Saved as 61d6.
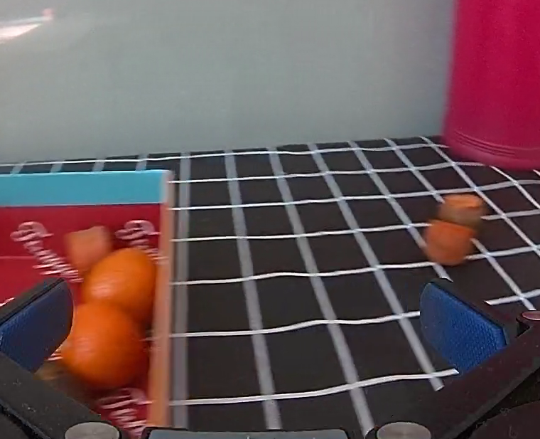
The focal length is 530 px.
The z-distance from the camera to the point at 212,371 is 9.5 inches.
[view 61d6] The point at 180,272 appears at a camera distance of 12.4 inches.
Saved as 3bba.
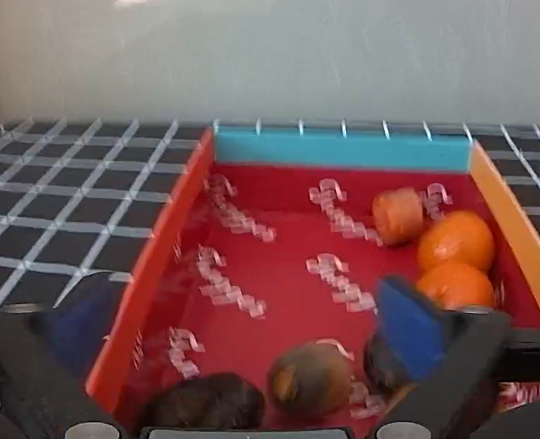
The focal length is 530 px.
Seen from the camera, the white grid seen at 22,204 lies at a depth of 13.9 inches.
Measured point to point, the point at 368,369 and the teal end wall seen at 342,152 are 5.8 inches apart.
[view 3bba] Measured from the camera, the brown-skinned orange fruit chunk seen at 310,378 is 7.7 inches away.
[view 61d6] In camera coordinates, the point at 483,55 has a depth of 16.6 inches.
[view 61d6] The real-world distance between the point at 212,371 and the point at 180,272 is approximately 3.4 inches.
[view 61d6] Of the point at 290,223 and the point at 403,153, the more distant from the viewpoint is the point at 403,153.
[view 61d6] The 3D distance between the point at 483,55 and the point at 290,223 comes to 9.1 inches.
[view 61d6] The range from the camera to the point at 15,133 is 19.1 inches.
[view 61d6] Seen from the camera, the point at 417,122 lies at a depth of 21.1 inches.
